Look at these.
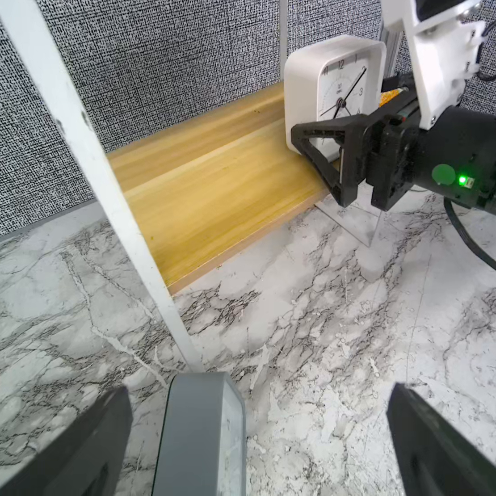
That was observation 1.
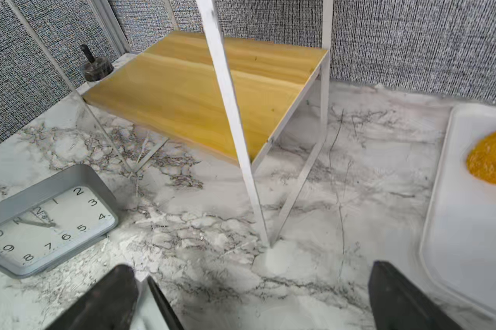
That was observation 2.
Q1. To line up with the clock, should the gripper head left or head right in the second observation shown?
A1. left

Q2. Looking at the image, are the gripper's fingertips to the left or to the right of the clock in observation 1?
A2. left

